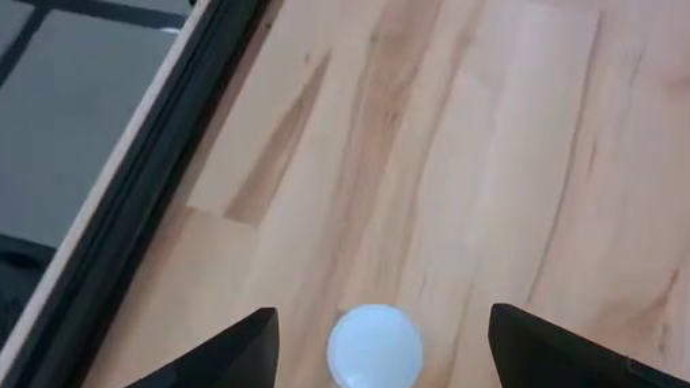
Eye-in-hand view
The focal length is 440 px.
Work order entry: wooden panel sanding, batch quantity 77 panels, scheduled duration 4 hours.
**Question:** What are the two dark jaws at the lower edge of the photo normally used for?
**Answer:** Gripping objects

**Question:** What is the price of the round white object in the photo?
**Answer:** The price of the round white object cannot be determined from the photo.

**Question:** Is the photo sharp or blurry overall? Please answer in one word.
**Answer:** Blurry

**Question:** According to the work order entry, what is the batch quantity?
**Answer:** The batch quantity is 77 panels.

